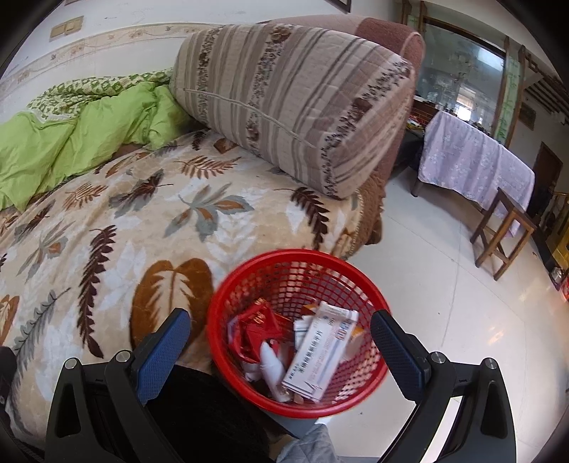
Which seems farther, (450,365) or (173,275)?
(173,275)

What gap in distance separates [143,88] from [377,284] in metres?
1.22

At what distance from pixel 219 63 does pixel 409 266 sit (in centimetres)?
110.5

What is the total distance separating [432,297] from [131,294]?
1.05 m

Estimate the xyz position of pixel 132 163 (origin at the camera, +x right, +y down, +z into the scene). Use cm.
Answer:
(-43.0, -23.7, 49.4)

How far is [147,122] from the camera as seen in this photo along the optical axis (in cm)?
59.3

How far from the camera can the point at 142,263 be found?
24.9 centimetres

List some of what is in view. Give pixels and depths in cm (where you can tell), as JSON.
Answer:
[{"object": "round red plastic basket", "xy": [245, 281], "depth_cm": 26.7}, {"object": "plush beige blanket", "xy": [117, 228], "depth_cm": 29.7}, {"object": "rumpled green quilt", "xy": [71, 135]}, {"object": "crumpled red wrapper", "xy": [257, 326], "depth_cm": 25.4}, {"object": "long white carton", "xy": [320, 352], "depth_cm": 23.7}, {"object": "small white bottle", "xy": [270, 367], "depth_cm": 24.8}]

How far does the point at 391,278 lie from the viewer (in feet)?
2.81

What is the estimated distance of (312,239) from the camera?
366 millimetres

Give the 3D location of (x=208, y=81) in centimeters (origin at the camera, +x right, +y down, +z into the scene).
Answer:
(-20.8, -47.4, 47.6)

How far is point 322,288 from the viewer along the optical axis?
31.7cm

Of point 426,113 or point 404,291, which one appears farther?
point 426,113

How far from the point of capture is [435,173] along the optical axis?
1.31m

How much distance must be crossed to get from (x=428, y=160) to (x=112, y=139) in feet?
6.13

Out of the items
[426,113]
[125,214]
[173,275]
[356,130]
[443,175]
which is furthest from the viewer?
[426,113]

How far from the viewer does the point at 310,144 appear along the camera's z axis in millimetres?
348

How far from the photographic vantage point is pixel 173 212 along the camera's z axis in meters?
0.34
